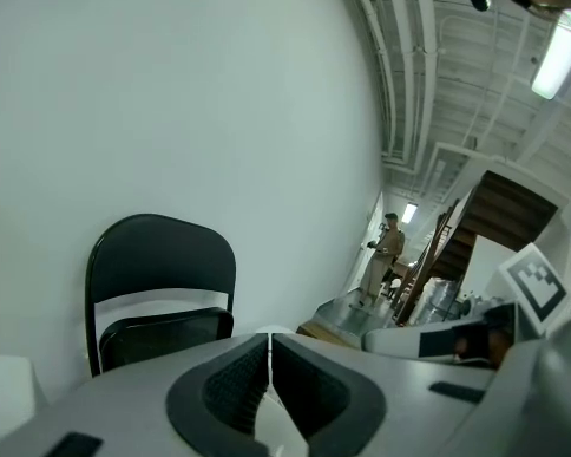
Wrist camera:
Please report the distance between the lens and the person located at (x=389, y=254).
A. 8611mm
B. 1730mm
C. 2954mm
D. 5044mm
C
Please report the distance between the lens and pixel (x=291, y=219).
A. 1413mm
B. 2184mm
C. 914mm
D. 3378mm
C
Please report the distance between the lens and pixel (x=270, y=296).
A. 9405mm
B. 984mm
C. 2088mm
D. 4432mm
B
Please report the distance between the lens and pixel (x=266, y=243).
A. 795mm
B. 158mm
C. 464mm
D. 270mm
A
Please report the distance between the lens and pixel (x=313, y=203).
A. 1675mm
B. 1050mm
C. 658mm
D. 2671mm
B
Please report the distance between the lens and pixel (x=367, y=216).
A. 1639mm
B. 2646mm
B
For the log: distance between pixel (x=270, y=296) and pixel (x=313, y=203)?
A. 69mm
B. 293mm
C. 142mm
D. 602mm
D
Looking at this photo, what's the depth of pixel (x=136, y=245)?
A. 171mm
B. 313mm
B
